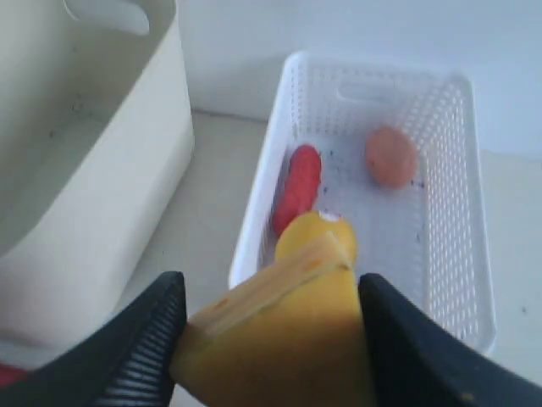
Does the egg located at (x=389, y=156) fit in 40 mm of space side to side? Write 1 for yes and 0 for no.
0
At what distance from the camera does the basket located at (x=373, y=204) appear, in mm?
364 mm
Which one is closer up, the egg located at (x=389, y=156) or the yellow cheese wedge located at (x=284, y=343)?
The yellow cheese wedge
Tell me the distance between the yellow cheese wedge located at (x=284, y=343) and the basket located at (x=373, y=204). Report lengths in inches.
11.5 in
